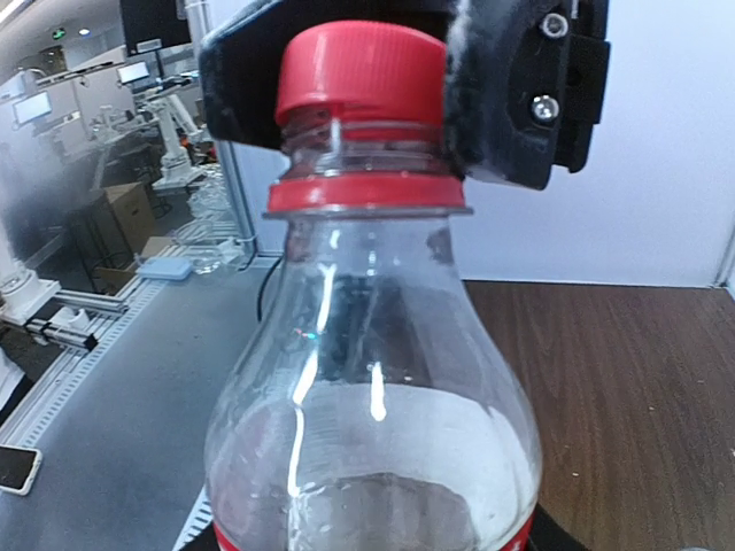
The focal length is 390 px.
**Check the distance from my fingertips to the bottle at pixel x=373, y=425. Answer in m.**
0.045 m.

